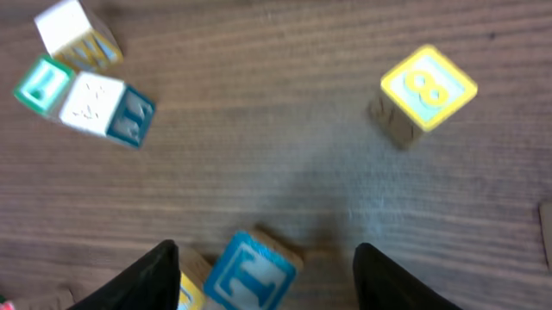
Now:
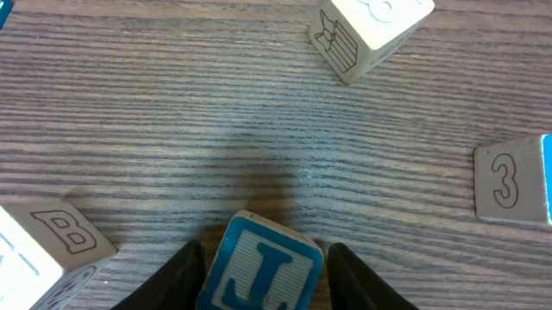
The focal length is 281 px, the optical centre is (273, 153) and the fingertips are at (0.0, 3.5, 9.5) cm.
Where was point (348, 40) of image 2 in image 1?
[403, 121]
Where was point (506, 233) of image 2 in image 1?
out of view
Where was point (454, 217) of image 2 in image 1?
[525, 270]
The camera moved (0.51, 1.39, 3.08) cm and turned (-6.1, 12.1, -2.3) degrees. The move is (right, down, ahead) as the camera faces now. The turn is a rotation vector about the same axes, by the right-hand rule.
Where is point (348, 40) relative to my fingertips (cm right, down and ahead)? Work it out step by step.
In image 1: (403, 121)
Lens distortion: small
Corrected for the turn = (403, 121) rotated by (6.1, -12.1, 2.3) degrees = (340, 97)
Parallax in y = 97 - 40 = 57 px
Pixels from centre = 97 - 153 = -56 px
Depth = (focal length · move down - pixels from centre · move ahead) / parallax = (281 · 1.39 - (-56) · 3.08) / 57 = (390.59 - (-172.48)) / 57 = 563.07 / 57 = 9.9 cm
Right of the camera = (x - centre x) · depth / focal length = (348 - 273) · 9.9 / 281 = 2.6 cm
Down from the camera = (y - centre y) · depth / focal length = (40 - 153) · 9.9 / 281 = -4.0 cm
Offset = (right, down, depth) - fingertips = (2.6, -4.0, 9.9) - (0.0, 3.5, 9.5) = (2.6, -7.5, 0.4) cm
Between the fingers? no
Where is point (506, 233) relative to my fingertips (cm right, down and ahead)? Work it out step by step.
In image 1: out of view, so can't triangulate
Estimated depth ≈ 10.8 cm
Right of the camera = (x - centre x) · depth / focal length = (506 - 273) · 10.8 / 281 = 9.0 cm
Down from the camera = (y - centre y) · depth / focal length = (233 - 153) · 10.8 / 281 = 3.1 cm
Offset = (right, down, depth) - fingertips = (9.0, 3.1, 10.8) - (0.0, 3.5, 9.5) = (9.0, -0.4, 1.3) cm
Between the fingers? no
